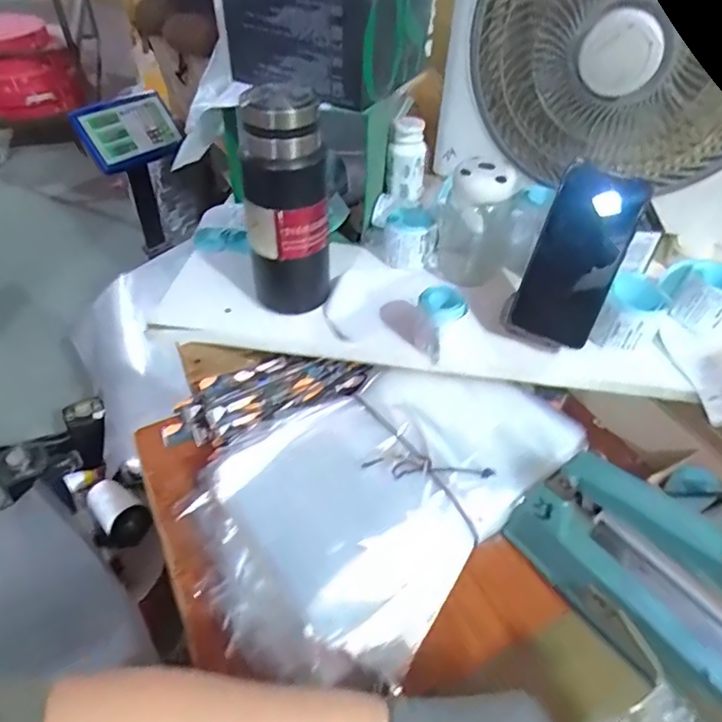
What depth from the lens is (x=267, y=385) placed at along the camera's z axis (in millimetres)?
593

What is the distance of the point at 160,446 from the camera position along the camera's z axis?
602mm

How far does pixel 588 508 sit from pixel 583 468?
0.037m

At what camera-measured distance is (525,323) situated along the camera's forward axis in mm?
543

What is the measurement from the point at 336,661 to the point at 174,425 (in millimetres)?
307

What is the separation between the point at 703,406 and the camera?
51.7 cm

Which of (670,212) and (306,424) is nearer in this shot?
(306,424)

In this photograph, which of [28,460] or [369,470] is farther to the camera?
[28,460]

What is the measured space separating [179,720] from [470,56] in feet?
2.278

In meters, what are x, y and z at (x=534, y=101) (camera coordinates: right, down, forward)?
(0.207, -0.309, 0.646)

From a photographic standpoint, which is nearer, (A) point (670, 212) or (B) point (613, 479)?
(B) point (613, 479)

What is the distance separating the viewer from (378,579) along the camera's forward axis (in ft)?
1.474

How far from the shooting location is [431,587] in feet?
1.524

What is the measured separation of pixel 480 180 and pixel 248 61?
27.8 cm

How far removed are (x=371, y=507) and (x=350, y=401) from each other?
0.123 m

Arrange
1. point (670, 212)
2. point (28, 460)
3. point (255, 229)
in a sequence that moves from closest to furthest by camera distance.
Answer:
point (255, 229)
point (670, 212)
point (28, 460)

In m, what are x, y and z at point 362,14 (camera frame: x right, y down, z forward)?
(0.001, -0.324, 0.508)

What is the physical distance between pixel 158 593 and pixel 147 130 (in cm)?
107.9

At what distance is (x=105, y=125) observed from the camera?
1258mm

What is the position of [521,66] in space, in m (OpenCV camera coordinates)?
(0.188, -0.343, 0.633)

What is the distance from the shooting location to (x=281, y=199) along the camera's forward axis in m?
0.500

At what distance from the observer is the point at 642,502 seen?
0.449m

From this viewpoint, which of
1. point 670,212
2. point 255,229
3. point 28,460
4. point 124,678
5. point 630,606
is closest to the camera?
point 124,678
